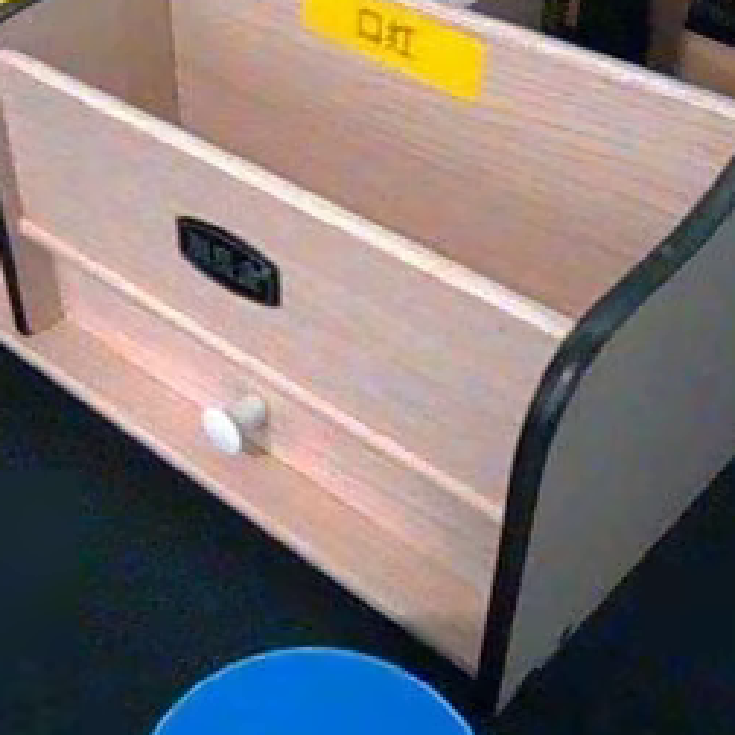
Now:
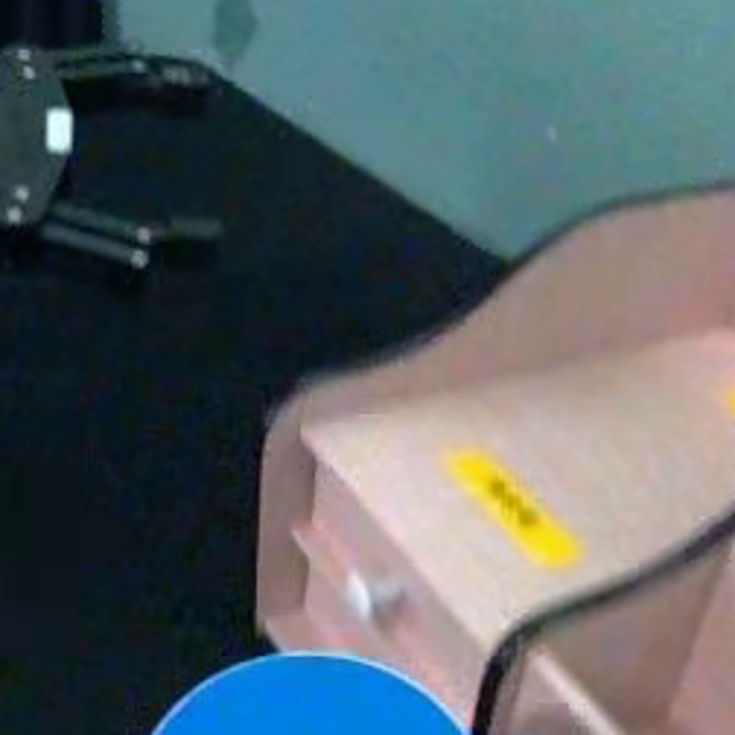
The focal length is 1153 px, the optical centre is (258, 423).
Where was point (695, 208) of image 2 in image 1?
out of view
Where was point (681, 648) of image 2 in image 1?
[162, 47]
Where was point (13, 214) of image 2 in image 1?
out of view
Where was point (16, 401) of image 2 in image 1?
out of view
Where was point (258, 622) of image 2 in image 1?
out of view
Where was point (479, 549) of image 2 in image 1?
out of view
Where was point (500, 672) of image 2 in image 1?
out of view
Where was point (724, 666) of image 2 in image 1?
[200, 47]
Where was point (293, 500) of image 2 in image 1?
out of view
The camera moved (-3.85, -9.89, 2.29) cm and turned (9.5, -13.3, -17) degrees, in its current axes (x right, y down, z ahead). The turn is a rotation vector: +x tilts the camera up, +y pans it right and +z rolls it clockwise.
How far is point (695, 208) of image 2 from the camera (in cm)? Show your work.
Same point in image 1: out of view, so can't triangulate
Depth by eye: about 36.8 cm
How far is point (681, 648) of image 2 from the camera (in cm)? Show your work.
Same point in image 1: (162, 47)
Lens distortion: small
Corrected for the turn = (162, 47) rotated by (-9.5, 13.3, 17) degrees = (511, 271)
Disparity in y = 271 - 648 = -377 px
Pixels from centre = 271 - 423 = -152 px
Depth = (focal length * move down - pixels from centre * move ahead) / disparity = (1153 * (-9.89) - (-152) * 2.29) / (-377) = (-11403.17 - (-348.08)) / (-377) = -11055.09 / (-377) = 29.3 cm
